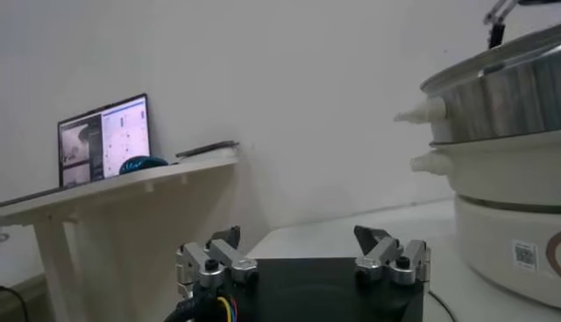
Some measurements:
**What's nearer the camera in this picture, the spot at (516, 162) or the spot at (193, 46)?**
The spot at (516, 162) is nearer the lens.

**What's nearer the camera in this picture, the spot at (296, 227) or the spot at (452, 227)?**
The spot at (452, 227) is nearer the lens.

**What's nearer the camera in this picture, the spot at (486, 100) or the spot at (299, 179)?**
The spot at (486, 100) is nearer the lens.

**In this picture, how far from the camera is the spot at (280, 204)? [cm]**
I'd say 73.9 centimetres.

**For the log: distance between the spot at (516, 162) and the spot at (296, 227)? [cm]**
They're about 55.0 centimetres apart.

